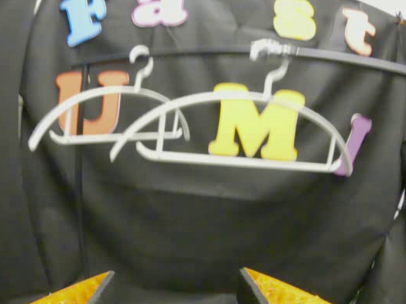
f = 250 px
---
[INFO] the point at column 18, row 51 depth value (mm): 687
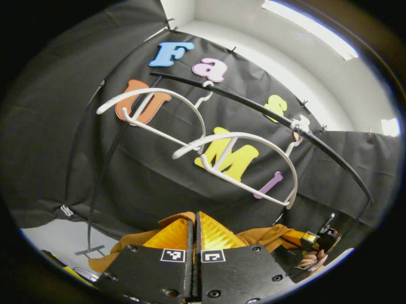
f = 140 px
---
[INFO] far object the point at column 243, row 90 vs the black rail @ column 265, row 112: point at column 243, row 90
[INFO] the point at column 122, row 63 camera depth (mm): 533
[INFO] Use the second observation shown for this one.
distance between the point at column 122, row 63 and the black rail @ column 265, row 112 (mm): 848
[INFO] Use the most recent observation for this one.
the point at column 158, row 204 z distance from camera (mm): 707
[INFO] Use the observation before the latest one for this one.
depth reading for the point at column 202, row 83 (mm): 783
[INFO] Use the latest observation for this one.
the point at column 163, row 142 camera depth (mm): 655
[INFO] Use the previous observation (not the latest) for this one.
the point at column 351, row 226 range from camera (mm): 823
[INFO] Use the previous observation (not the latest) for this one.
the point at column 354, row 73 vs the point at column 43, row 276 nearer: point at column 354, row 73
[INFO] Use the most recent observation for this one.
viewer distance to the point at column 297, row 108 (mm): 775
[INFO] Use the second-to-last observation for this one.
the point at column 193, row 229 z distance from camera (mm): 851
